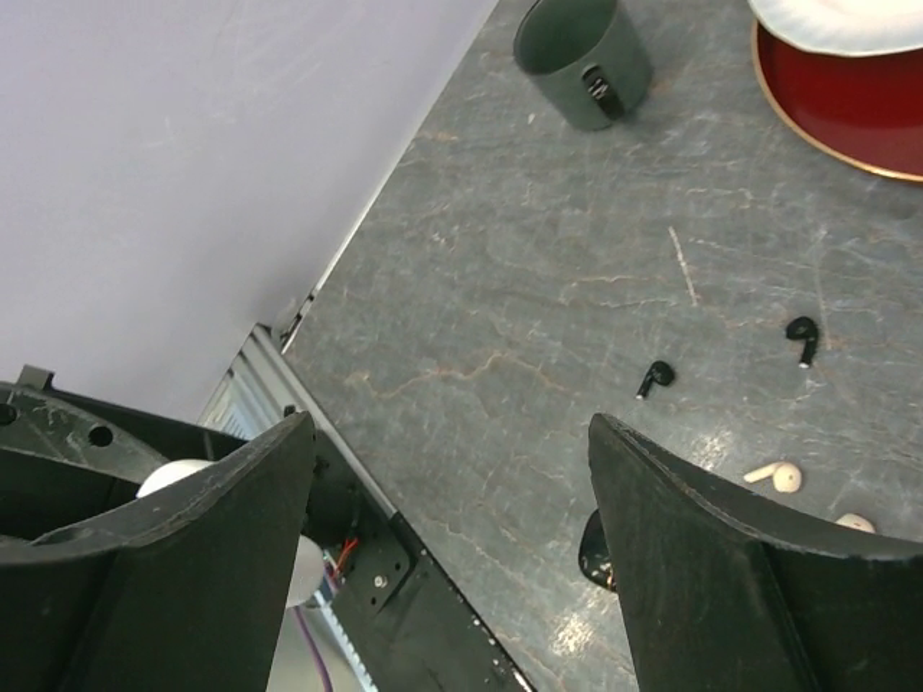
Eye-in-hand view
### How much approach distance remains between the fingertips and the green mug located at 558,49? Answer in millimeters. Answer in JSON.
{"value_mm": 425}

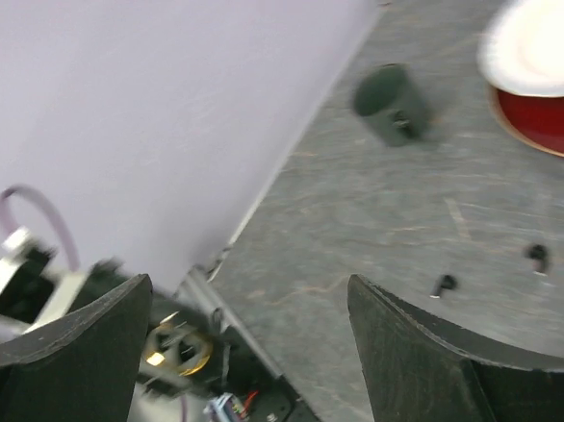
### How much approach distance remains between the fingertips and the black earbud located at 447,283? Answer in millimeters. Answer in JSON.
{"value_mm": 156}

